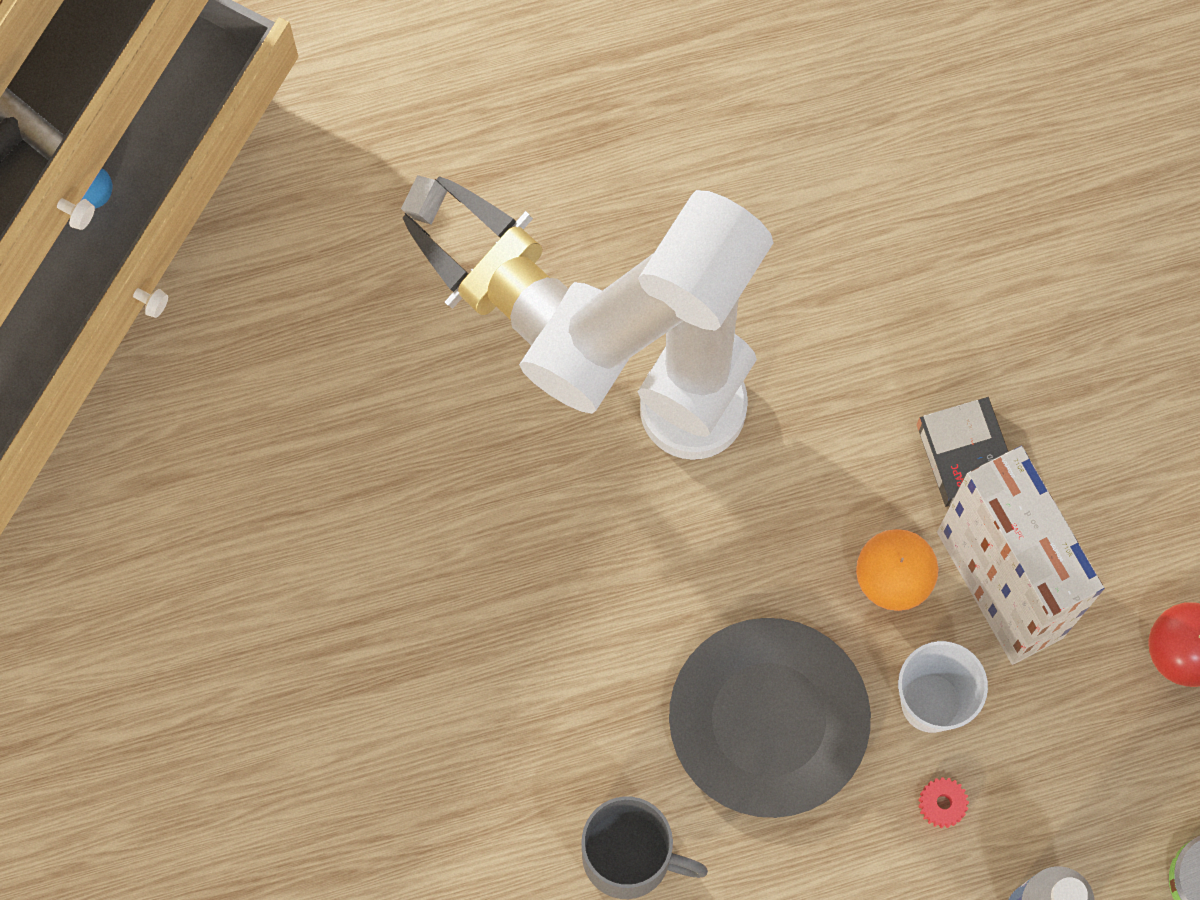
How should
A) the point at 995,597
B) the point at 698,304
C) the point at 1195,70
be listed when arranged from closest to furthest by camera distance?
the point at 698,304
the point at 995,597
the point at 1195,70

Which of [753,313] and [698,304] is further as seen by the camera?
[753,313]

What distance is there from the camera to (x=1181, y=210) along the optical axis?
9.069 feet

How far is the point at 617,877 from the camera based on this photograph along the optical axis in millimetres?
2581

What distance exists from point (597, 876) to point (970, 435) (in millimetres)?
572

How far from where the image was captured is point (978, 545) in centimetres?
254.3

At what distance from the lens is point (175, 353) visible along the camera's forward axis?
2.721m

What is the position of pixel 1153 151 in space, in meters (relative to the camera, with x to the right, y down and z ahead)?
(0.562, -0.303, 2.781)

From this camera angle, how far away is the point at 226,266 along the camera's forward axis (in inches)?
108.10

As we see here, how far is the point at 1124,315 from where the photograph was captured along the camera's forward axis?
2735 mm

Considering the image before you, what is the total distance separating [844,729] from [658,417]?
35.1 centimetres

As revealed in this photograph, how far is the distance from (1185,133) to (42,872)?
53.11 inches

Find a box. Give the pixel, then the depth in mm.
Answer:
[1018,555], 2436 mm

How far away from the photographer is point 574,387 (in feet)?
7.867

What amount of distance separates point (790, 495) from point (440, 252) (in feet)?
1.406

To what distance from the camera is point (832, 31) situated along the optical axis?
2.815 meters

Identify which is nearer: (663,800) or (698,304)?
(698,304)

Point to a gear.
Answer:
(947,792)

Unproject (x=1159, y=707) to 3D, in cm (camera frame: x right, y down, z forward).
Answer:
(53.7, 24.7, 263.0)
